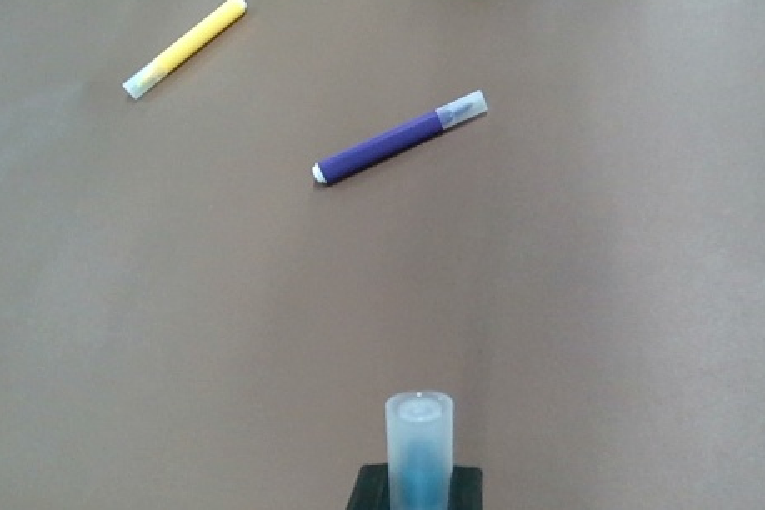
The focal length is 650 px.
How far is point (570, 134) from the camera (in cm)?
43.4
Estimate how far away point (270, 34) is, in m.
0.56
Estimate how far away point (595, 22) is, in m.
0.48
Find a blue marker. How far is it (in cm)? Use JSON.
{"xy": [417, 414], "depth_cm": 14.2}
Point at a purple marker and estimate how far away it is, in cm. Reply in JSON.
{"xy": [417, 130], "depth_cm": 45.3}
